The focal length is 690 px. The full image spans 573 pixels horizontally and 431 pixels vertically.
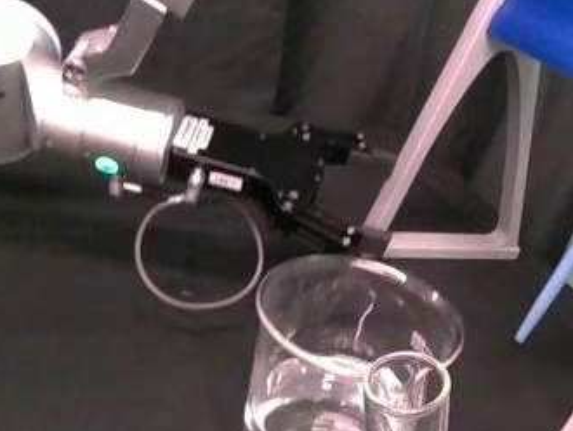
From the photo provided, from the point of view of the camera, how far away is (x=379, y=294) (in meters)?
0.343

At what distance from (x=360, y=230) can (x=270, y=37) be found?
1.618 feet

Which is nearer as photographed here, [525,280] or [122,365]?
[122,365]

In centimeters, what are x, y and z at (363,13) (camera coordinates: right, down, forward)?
(10.0, -25.8, 87.8)

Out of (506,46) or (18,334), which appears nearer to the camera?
(18,334)

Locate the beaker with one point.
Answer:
(351,381)

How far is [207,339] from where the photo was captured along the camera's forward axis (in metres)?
0.467

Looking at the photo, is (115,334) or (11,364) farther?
(115,334)

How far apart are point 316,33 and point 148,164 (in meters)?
0.507

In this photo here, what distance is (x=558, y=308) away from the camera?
0.588 meters

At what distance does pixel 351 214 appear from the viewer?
0.689m

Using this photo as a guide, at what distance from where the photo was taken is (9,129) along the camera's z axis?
44.5 cm

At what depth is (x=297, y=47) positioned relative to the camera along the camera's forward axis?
895mm

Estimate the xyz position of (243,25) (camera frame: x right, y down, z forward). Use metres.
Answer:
(-0.050, -0.232, 0.854)

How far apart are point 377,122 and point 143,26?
61.3 cm

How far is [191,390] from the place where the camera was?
0.422 m

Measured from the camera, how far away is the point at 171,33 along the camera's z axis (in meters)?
0.852

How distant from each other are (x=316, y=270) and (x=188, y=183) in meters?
0.132
